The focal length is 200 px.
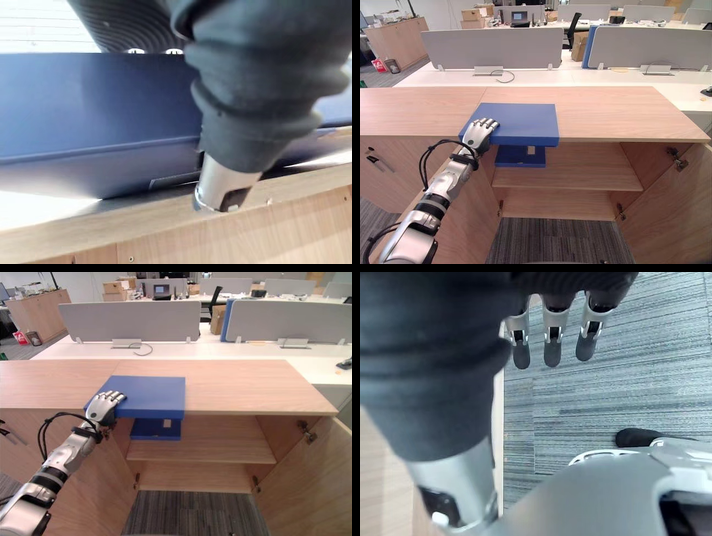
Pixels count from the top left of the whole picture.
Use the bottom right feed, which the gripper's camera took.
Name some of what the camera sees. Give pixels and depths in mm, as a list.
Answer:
- grey striped carpet [642, 373]: 544 mm

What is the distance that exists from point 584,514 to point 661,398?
532 millimetres

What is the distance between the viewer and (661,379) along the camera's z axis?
52.6cm

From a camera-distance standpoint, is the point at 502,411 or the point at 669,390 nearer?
the point at 669,390

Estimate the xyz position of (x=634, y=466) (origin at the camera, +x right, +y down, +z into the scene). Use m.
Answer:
(0.050, 0.032, 0.106)

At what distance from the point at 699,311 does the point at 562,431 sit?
446 mm

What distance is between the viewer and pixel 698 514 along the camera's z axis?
0.330 feet

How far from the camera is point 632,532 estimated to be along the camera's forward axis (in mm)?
77

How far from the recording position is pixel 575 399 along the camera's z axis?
2.003 ft

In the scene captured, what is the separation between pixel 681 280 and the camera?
20.82 inches

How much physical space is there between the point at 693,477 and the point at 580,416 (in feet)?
1.568

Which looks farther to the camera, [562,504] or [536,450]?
[536,450]

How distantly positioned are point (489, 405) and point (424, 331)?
0.028m

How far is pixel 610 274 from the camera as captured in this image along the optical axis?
67 millimetres

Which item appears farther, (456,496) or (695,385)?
(695,385)

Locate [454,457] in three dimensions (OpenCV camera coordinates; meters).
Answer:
(-0.025, 0.016, 0.062)

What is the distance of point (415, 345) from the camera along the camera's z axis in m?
0.043

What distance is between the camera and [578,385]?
61.1 centimetres
